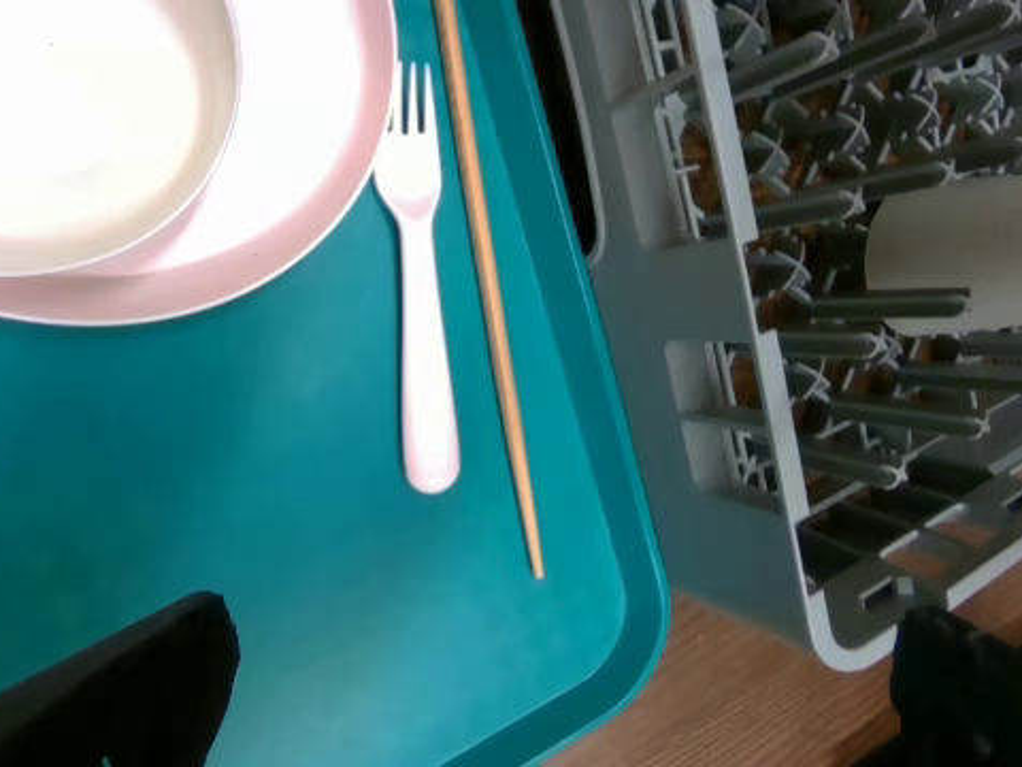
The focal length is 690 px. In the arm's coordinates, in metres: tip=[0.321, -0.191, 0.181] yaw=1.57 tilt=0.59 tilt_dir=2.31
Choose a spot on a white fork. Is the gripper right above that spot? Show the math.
White fork: at (409, 152)
Where the gripper would land: (344, 438)
Error right in the image ≈ 0.023 m
Error up in the image ≈ 0.107 m
Image right, in the arm's axes = (cos(yaw), sin(yaw)) = (cos(1.57), sin(1.57)) = (0.001, 1.000)
Image up, in the arm's axes = (-sin(yaw), cos(yaw)) = (-1.000, 0.001)
Move = error right · image right + error up · image up = 0.023 · (0.001, 1.000) + 0.107 · (-1.000, 0.001) = (-0.107, 0.023) m
Goal = tip + move = (0.321, -0.191) + (-0.107, 0.023) = (0.214, -0.168) m
Length of the move = √((-0.107)² + 0.023²) = 0.109 m
Lined up (within 0.02 m)? 0.109 ≥ 0.02, so no
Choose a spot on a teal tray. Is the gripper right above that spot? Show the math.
Teal tray: at (135, 467)
Where the gripper would land: (344, 438)
Error right in the image ≈ -0.069 m
Error up in the image ≈ -0.007 m
Image right, in the arm's axes = (cos(yaw), sin(yaw)) = (cos(1.57), sin(1.57)) = (0.001, 1.000)
Image up, in the arm's axes = (-sin(yaw), cos(yaw)) = (-1.000, 0.001)
Move = error right · image right + error up · image up = -0.069 · (0.001, 1.000) + (-0.007) · (-1.000, 0.001) = (0.007, -0.069) m
Goal = tip + move = (0.321, -0.191) + (0.007, -0.069) = (0.328, -0.260) m
Length of the move = √(0.007² + (-0.069)²) = 0.069 m
Lined up (within 0.02 m)? 0.069 ≥ 0.02, so no
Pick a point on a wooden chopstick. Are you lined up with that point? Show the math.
Wooden chopstick: at (482, 246)
Where the gripper would land: (344, 438)
Error right in the image ≈ 0.052 m
Error up in the image ≈ 0.074 m
Image right, in the arm's axes = (cos(yaw), sin(yaw)) = (cos(1.57), sin(1.57)) = (0.001, 1.000)
Image up, in the arm's axes = (-sin(yaw), cos(yaw)) = (-1.000, 0.001)
Move = error right · image right + error up · image up = 0.052 · (0.001, 1.000) + 0.074 · (-1.000, 0.001) = (-0.074, 0.052) m
Goal = tip + move = (0.321, -0.191) + (-0.074, 0.052) = (0.247, -0.139) m
Length of the move = √((-0.074)² + 0.052²) = 0.090 m
Lined up (within 0.02 m)? 0.090 ≥ 0.02, so no
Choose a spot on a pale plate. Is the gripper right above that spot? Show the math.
Pale plate: at (320, 43)
Where the gripper would land: (344, 438)
Error right in the image ≈ -0.009 m
Error up in the image ≈ 0.141 m
Image right, in the arm's axes = (cos(yaw), sin(yaw)) = (cos(1.57), sin(1.57)) = (0.001, 1.000)
Image up, in the arm's axes = (-sin(yaw), cos(yaw)) = (-1.000, 0.001)
Move = error right · image right + error up · image up = -0.009 · (0.001, 1.000) + 0.141 · (-1.000, 0.001) = (-0.141, -0.009) m
Goal = tip + move = (0.321, -0.191) + (-0.141, -0.009) = (0.180, -0.200) m
Length of the move = √((-0.141)² + (-0.009)²) = 0.141 m
Lined up (within 0.02 m)? 0.141 ≥ 0.02, so no
